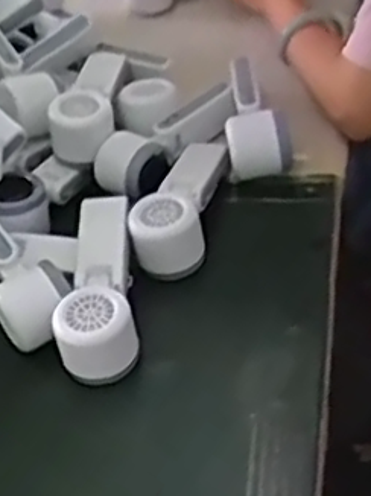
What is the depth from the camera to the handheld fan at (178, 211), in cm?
77.8
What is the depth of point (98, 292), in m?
0.69
